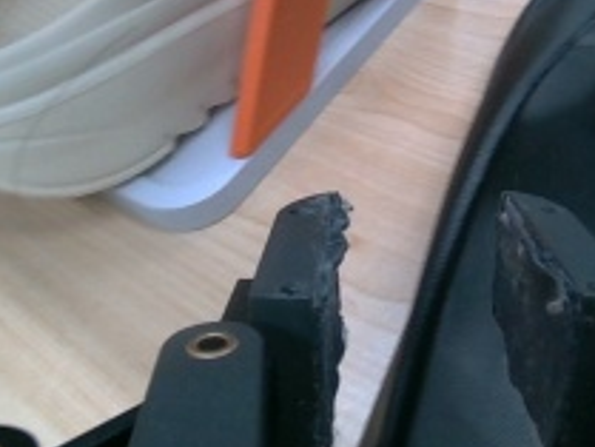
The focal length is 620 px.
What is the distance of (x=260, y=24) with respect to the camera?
0.19m

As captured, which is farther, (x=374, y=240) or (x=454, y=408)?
(x=374, y=240)

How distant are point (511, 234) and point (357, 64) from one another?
158 mm

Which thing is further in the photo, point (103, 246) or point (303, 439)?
point (103, 246)

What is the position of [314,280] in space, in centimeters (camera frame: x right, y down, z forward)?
(0.2, 0.7, 7.9)

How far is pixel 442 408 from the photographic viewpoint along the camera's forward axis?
0.437 ft

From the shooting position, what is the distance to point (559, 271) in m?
0.08

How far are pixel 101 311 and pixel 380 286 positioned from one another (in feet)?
0.29

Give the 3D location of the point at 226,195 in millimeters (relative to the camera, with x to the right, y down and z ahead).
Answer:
(-23, -9, 206)

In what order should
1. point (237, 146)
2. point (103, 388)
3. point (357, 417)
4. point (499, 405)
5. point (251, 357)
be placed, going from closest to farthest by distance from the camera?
point (251, 357), point (499, 405), point (357, 417), point (103, 388), point (237, 146)

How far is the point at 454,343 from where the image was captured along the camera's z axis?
0.450 feet

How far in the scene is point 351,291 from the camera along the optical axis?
18.4 cm

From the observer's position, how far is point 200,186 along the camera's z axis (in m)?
0.21

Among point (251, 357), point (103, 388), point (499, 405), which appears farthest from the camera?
point (103, 388)

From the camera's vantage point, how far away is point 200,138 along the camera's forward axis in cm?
21.9

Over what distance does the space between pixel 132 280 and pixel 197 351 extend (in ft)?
0.46

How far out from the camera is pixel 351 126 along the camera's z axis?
0.22m

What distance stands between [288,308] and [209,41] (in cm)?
14.6

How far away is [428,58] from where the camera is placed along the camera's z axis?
237mm

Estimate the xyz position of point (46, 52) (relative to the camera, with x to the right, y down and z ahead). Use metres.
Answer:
(-0.068, -0.047, 0.176)

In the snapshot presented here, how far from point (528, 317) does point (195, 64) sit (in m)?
0.15

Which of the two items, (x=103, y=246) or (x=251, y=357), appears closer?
(x=251, y=357)
